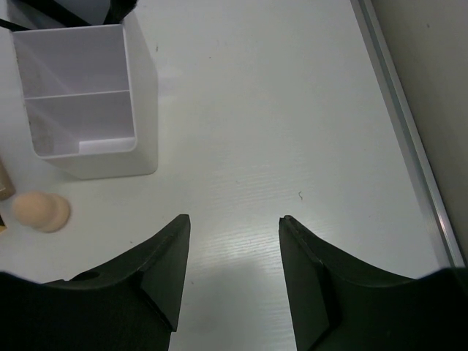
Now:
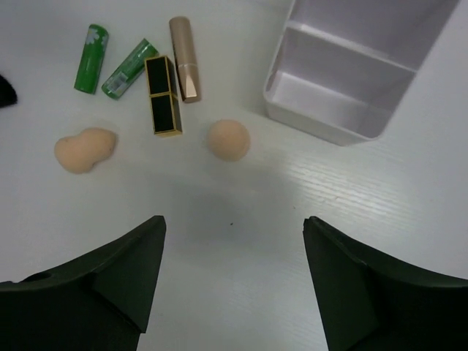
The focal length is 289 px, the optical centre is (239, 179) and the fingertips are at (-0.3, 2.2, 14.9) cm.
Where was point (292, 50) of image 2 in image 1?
[58, 118]
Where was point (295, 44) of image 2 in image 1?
[53, 111]
